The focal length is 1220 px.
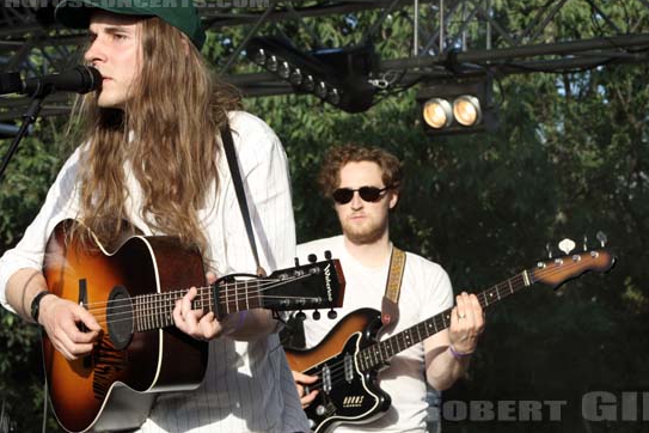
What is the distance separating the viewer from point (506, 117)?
46.6ft

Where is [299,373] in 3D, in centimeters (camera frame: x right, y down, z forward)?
(-11, 69, 531)

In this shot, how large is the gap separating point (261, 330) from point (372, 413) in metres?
2.38

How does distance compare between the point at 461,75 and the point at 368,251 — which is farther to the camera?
the point at 461,75

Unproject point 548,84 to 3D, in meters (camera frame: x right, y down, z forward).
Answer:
(2.72, -1.61, 14.81)

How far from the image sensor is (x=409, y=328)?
516 cm

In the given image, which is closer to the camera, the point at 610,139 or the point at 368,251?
the point at 368,251

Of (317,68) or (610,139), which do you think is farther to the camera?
(610,139)

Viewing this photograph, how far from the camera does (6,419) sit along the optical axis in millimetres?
6598

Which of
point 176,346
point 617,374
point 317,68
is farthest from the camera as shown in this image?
point 617,374

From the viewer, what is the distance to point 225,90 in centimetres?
313

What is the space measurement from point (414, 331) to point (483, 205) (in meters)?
9.94

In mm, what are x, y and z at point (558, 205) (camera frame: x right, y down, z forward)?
(2914, -141, 15137)

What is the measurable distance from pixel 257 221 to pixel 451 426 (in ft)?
35.8

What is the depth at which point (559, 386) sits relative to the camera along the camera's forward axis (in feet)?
49.3

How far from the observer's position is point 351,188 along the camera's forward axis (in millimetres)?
5578

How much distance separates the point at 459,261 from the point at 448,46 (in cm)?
565

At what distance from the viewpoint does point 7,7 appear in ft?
28.6

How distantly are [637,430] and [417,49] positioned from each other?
6.60m

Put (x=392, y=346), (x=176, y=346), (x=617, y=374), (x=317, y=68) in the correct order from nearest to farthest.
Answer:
(x=176, y=346)
(x=392, y=346)
(x=317, y=68)
(x=617, y=374)

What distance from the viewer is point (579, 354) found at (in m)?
15.2

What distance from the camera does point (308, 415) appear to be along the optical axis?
519 centimetres

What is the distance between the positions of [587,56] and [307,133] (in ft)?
14.3
